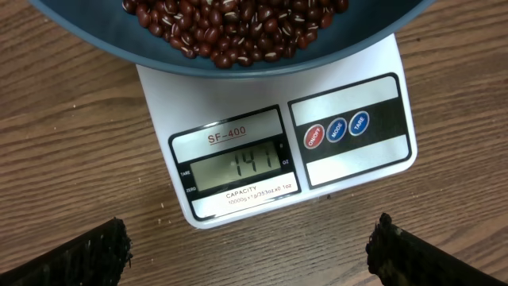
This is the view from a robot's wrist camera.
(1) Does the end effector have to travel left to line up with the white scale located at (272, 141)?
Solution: nope
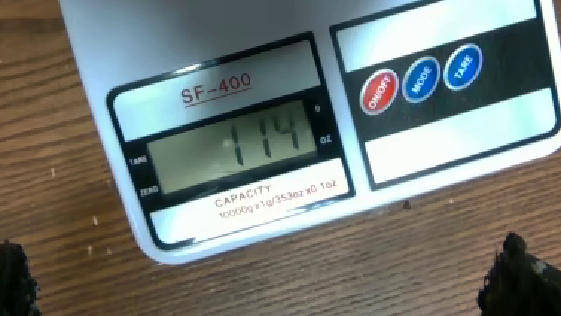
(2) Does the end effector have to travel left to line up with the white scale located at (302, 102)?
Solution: nope
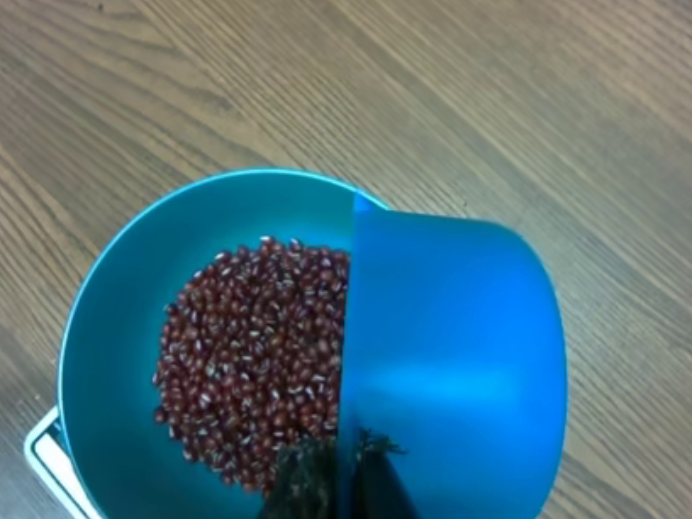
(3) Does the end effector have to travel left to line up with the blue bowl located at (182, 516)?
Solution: yep
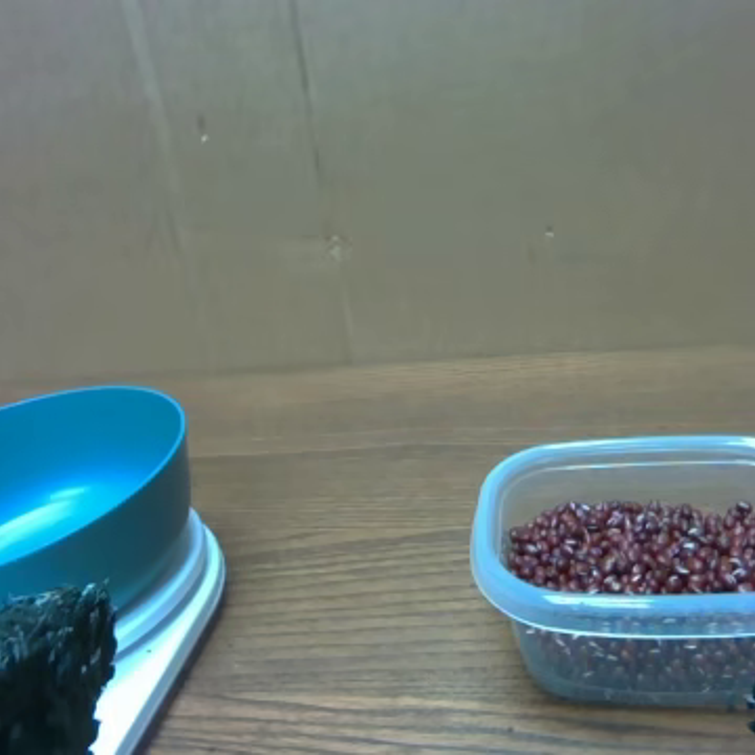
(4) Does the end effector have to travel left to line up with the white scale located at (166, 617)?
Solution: yep
